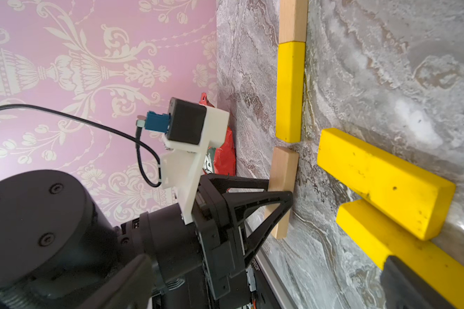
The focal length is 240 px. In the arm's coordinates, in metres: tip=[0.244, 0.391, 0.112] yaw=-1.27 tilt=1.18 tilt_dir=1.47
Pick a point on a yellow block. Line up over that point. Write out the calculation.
Yellow block: pixel (412, 195)
Where the gripper would land: (405, 229)
Offset right in the image ≈ 0.003 m
Offset up in the image ≈ 0.019 m
Image right, in the arm's axes = (cos(yaw), sin(yaw)) = (cos(-1.27), sin(-1.27)) = (0.296, -0.955)
Image up, in the arm's axes = (-sin(yaw), cos(yaw)) = (0.955, 0.296)
Move = offset right * image right + offset up * image up = 0.003 * (0.296, -0.955) + 0.019 * (0.955, 0.296) = (0.019, 0.003) m
Target = tip + move = (0.244, 0.391) + (0.019, 0.003) = (0.263, 0.394) m
Length of the move = sqrt(0.019^2 + 0.003^2) = 0.019 m
Lined up to begin with (within 0.02 m)? 0.019 < 0.02, so yes
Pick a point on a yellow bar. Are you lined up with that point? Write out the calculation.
Yellow bar: pixel (290, 50)
Where the gripper would land: (405, 229)
Offset right in the image ≈ -0.116 m
Offset up in the image ≈ 0.112 m
Image right, in the arm's axes = (cos(yaw), sin(yaw)) = (cos(-1.27), sin(-1.27)) = (0.296, -0.955)
Image up, in the arm's axes = (-sin(yaw), cos(yaw)) = (0.955, 0.296)
Move = offset right * image right + offset up * image up = -0.116 * (0.296, -0.955) + 0.112 * (0.955, 0.296) = (0.073, 0.144) m
Target = tip + move = (0.244, 0.391) + (0.073, 0.144) = (0.317, 0.535) m
Length of the move = sqrt(0.073^2 + 0.144^2) = 0.161 m
Lined up (within 0.02 m)? 0.161 >= 0.02, so no
